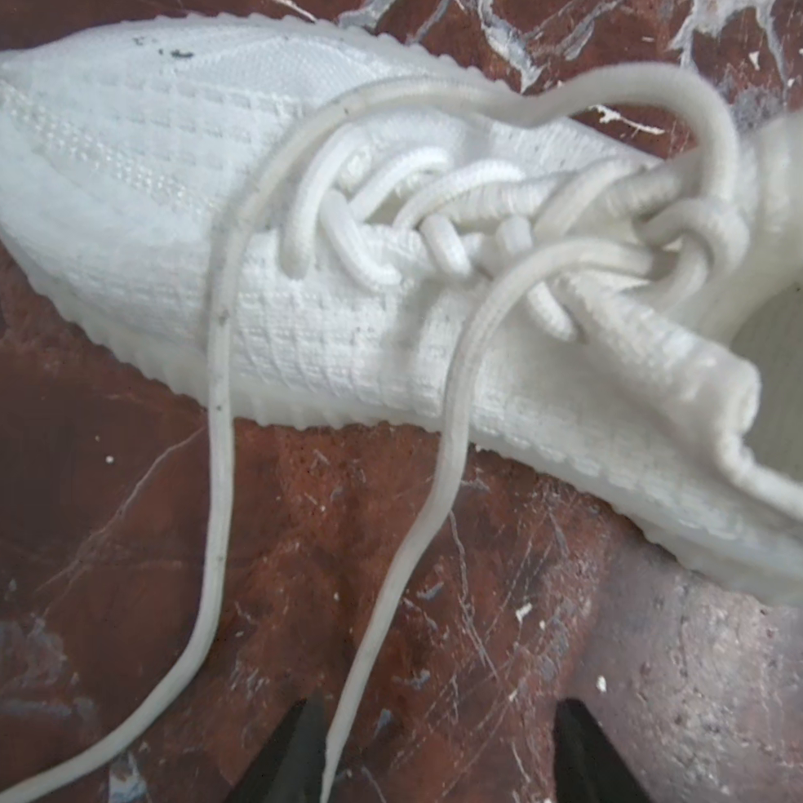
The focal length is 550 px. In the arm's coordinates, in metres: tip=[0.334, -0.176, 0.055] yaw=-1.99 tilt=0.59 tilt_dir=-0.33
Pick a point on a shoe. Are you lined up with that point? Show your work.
Shoe: at (711, 376)
Where the gripper would land: (443, 653)
Error right in the image ≈ 0.038 m
Error up in the image ≈ 0.053 m
Image right, in the arm's axes = (cos(yaw), sin(yaw)) = (cos(-1.99), sin(-1.99)) = (-0.407, -0.913)
Image up, in the arm's axes = (-sin(yaw), cos(yaw)) = (0.913, -0.407)
Move = error right × image right + error up × image up = 0.038 × (-0.407, -0.913) + 0.053 × (0.913, -0.407) = (0.033, -0.056) m
Goal = tip + move = (0.334, -0.176) + (0.033, -0.056) = (0.367, -0.232) m
Length of the move = √(0.033² + (-0.056)²) = 0.065 m
Lined up (within 0.02 m)? 0.065 ≥ 0.02, so no
